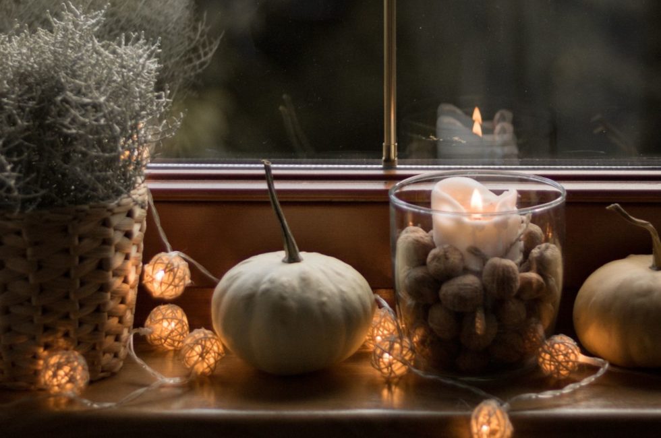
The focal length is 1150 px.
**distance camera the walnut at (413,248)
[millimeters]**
Approx. 977 millimeters.

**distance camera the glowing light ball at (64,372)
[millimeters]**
Approx. 952 millimeters.

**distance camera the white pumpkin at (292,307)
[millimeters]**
Approx. 969 millimeters.

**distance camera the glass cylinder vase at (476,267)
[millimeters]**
Approx. 956 millimeters.

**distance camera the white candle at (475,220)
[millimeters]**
Approx. 951 millimeters.

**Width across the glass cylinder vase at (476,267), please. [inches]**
Approx. 5.6 inches.

